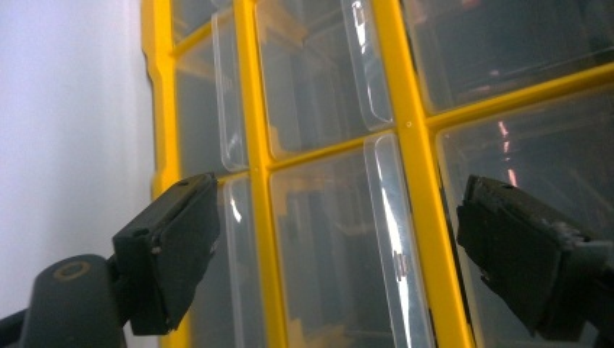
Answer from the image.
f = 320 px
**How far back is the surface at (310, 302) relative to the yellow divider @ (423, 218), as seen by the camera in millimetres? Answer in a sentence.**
The surface at (310, 302) is 35 millimetres farther back.

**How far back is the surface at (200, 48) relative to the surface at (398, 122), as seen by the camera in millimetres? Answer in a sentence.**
The surface at (200, 48) is 97 millimetres farther back.

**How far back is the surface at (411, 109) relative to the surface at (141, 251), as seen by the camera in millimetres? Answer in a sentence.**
The surface at (411, 109) is 83 millimetres farther back.

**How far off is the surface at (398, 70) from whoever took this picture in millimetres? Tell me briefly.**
Somewhere near 151 millimetres.

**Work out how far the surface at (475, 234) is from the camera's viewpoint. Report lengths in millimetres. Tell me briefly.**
About 86 millimetres from the camera.

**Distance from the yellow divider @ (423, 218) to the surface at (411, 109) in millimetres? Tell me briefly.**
Approximately 50 millimetres.

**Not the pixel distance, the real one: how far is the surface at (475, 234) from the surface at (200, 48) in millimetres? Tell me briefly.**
Just about 236 millimetres.

